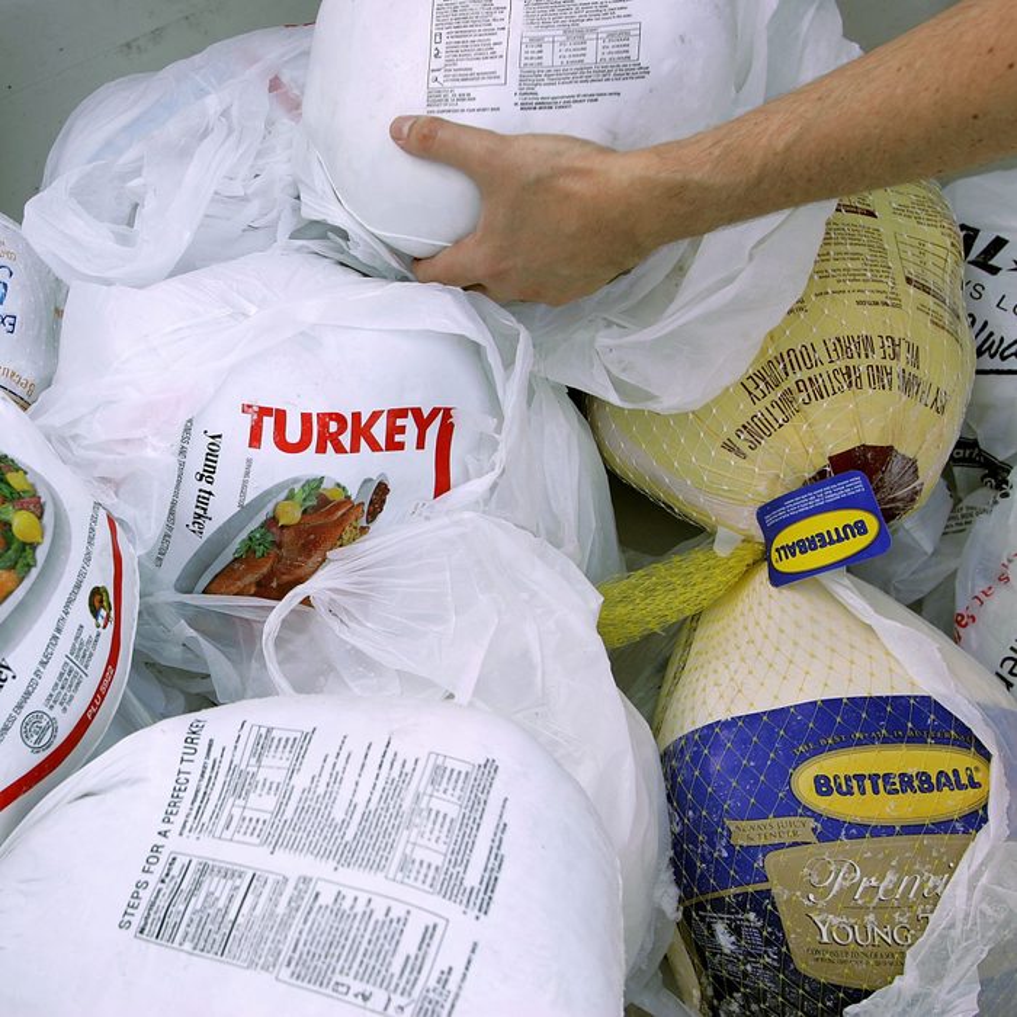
(1) how wide would u say the yellow plastic tie is
Answer in m.
Solution: Maybe 0.035 m.
(2) Would a 0.093 m slot accommodate the blue butterball label at (817, 844) widthwise? True or false?
Solution: False
(3) How far is the turkey in white plastic bag at (308, 422) away from the yellow plastic tie at (670, 592)? Answer in m.
Solution: They're about 0.237 m apart.
